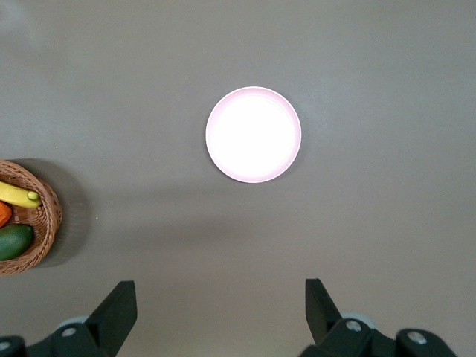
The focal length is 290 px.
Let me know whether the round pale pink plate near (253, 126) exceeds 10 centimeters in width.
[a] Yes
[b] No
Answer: a
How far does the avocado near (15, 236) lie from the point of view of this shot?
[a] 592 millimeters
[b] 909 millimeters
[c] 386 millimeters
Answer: a
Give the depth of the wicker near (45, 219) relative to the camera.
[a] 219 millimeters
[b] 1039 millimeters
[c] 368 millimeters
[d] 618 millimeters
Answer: d
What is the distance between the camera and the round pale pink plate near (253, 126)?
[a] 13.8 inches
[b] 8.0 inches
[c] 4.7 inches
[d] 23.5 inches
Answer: d
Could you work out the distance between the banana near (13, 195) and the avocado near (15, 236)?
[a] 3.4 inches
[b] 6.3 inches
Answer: a
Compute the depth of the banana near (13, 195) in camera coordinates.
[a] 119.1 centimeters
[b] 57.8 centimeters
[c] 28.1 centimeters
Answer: b
